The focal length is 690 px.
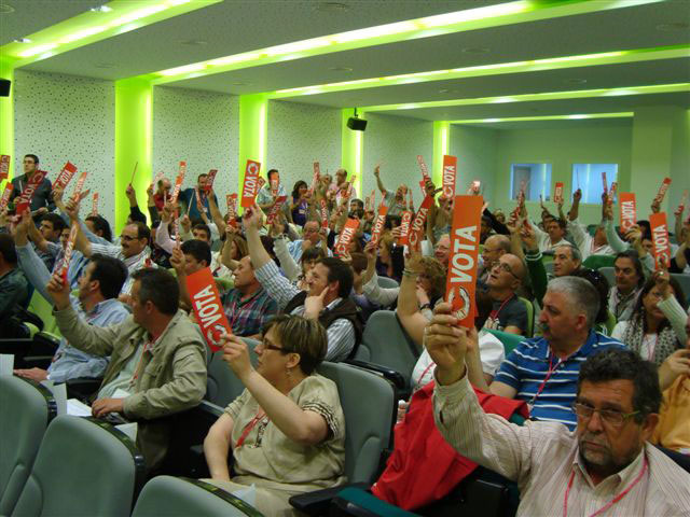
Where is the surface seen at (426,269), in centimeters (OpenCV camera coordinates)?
(43, 6, 367)

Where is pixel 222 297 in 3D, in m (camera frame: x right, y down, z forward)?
(-0.78, 0.25, 4.40)

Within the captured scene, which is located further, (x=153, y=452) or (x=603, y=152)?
(x=603, y=152)

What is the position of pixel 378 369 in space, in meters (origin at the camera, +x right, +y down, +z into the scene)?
(0.16, 0.53, 3.26)

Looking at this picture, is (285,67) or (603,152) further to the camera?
(603,152)

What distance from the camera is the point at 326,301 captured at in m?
3.53

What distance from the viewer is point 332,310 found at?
11.3 ft

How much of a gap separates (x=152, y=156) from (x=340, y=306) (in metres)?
9.43

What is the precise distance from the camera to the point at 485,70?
401 inches

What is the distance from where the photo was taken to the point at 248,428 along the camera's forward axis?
2375mm

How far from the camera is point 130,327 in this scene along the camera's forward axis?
311 cm

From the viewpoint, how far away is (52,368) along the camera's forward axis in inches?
133

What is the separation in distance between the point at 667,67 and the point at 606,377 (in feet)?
28.8

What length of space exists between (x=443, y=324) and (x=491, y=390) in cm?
108

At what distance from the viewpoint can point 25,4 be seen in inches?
263

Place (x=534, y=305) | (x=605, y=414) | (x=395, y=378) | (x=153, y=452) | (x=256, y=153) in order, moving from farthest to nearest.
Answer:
(x=256, y=153) > (x=534, y=305) > (x=395, y=378) > (x=153, y=452) > (x=605, y=414)

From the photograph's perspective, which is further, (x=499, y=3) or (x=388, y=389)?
(x=499, y=3)

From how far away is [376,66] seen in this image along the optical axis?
959cm

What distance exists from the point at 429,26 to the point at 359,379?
623 centimetres

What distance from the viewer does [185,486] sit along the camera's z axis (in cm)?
138

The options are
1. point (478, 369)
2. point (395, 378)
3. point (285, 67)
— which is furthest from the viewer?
point (285, 67)

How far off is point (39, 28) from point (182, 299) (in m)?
5.17

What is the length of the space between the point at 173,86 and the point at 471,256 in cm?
1142
